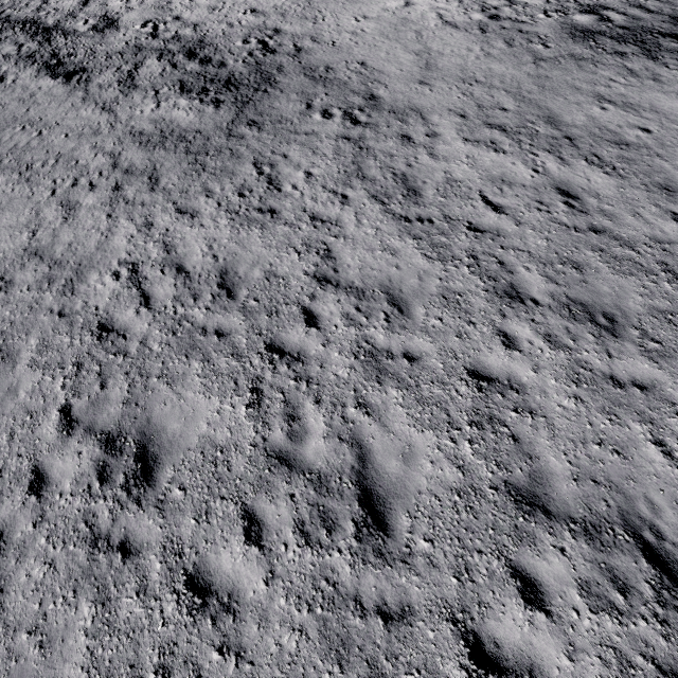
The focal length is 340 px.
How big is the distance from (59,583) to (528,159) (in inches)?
557

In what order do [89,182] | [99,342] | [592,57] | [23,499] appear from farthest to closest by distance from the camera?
1. [592,57]
2. [89,182]
3. [99,342]
4. [23,499]

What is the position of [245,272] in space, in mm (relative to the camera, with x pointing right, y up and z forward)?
(-2323, 1640, 8398)

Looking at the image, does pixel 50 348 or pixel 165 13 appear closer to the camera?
pixel 50 348

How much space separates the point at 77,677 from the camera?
182 inches

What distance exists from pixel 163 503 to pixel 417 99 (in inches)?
570

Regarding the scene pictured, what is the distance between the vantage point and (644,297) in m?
7.12

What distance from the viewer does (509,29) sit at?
15.0 m

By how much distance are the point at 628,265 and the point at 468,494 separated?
642 centimetres

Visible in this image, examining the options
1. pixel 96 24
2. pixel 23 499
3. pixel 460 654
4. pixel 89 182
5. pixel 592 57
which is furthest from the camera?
pixel 96 24

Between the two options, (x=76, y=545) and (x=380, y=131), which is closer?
(x=76, y=545)

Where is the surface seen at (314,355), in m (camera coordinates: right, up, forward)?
(-0.51, -0.34, 7.01)

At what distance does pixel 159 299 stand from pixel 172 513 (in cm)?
486

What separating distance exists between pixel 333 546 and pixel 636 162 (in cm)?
1241

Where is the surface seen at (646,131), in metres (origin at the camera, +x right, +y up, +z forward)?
(9.24, 6.22, 10.18)

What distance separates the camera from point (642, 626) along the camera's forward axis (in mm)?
4453

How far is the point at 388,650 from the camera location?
14.8 feet

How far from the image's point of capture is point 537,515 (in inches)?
205

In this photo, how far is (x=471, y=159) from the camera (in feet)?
33.2

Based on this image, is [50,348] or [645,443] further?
[50,348]

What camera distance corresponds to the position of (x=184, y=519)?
5.56 m

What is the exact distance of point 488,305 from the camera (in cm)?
732

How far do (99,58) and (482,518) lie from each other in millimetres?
24991
